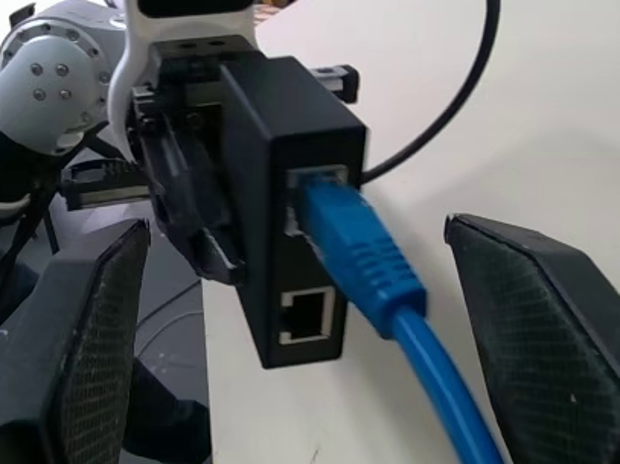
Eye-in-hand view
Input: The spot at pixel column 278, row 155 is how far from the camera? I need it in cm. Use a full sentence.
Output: The camera sees the spot at pixel column 278, row 155 at a depth of 11.5 cm.
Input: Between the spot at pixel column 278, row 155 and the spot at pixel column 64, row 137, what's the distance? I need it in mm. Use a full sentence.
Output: Between the spot at pixel column 278, row 155 and the spot at pixel column 64, row 137, the distance is 195 mm.
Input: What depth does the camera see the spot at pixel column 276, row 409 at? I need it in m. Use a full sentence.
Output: The spot at pixel column 276, row 409 appears at a camera distance of 0.258 m.
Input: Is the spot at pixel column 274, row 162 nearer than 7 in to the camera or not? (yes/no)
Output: yes
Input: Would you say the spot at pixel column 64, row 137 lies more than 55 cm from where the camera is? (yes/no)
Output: no
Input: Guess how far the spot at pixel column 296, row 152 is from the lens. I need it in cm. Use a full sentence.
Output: The distance from the camera to the spot at pixel column 296, row 152 is 11.5 cm.
